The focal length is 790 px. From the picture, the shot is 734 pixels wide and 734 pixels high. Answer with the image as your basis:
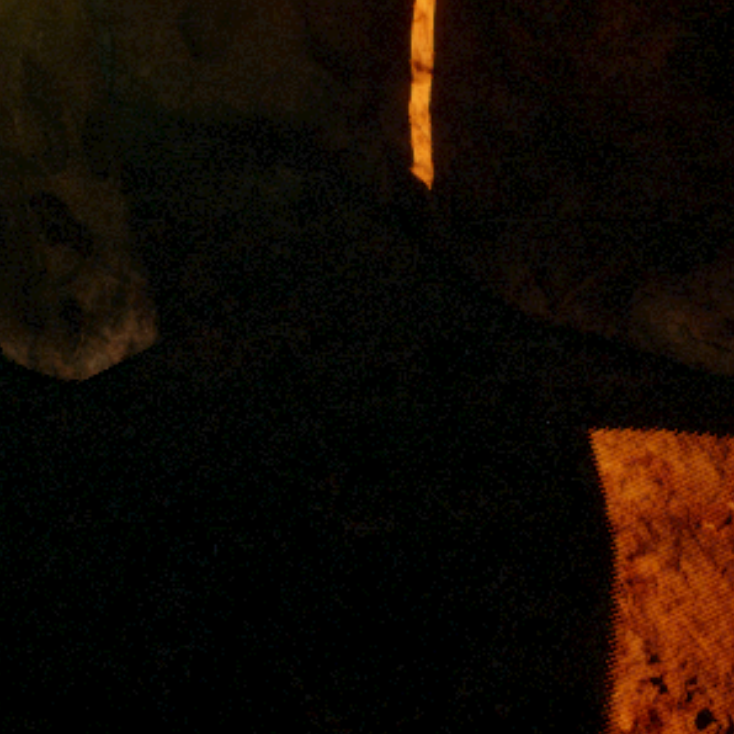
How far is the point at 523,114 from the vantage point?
1.62 meters

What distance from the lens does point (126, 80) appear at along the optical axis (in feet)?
8.70

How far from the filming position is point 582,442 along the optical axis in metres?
1.57

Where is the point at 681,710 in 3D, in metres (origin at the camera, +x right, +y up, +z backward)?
(0.48, -0.52, -1.12)

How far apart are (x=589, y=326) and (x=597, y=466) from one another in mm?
390

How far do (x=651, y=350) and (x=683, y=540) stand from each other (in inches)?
19.9

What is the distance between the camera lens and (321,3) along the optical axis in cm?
210

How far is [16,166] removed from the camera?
151cm

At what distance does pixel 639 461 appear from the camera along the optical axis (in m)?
1.50

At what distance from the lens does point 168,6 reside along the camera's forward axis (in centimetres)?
241

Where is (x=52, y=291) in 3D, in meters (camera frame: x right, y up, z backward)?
(-0.57, 0.14, -1.67)

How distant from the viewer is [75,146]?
1.55 metres

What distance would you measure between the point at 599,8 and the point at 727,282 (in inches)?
23.2

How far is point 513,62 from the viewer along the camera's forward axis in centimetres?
156

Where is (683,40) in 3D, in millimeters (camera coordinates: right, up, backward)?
(549, 562, -1273)
